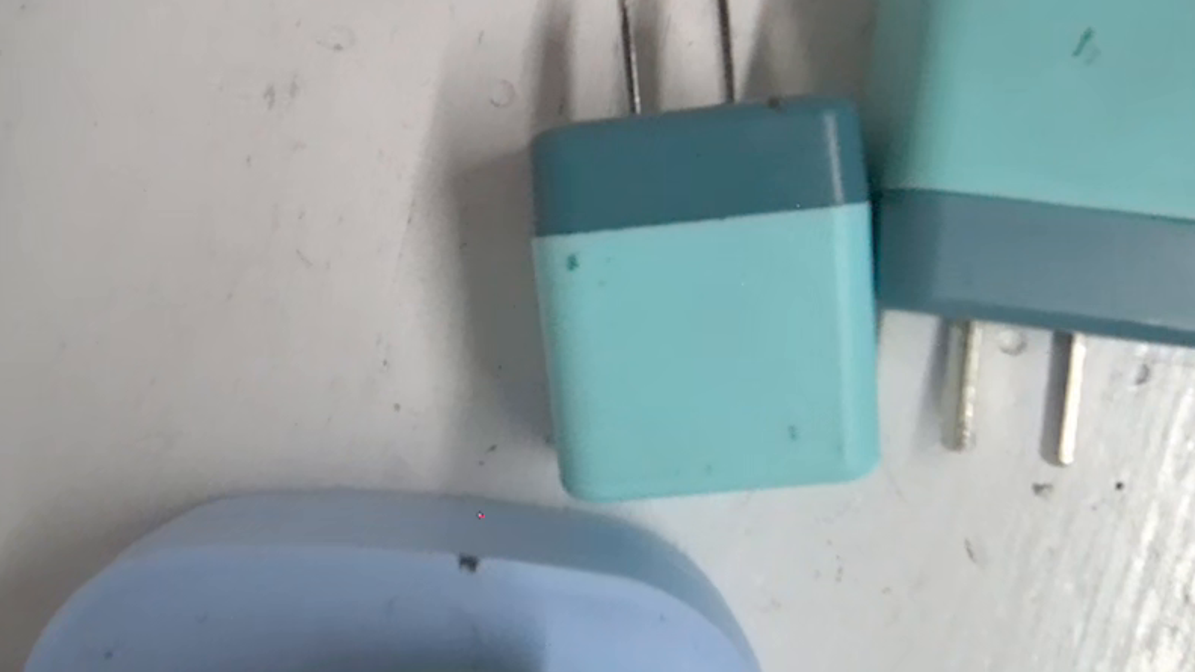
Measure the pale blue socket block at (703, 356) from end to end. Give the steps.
Actual size ≈ 3.9 cm
Edges: (550, 373), (876, 338)
Size in pixels = √((876 - 550)² + (373 - 338)²) = 328 px
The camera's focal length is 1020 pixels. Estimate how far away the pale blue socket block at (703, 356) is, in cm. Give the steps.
Distance = focal length · actual size / size in pixels = 1020 · 3.9 / 328 = 12.1 cm
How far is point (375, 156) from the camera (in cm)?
15.4
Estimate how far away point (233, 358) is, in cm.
15.7
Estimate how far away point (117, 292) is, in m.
0.158
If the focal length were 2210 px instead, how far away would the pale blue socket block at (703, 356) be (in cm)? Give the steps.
Distance = focal length · actual size / size in pixels = 2210 · 3.9 / 328 = 26.3 cm
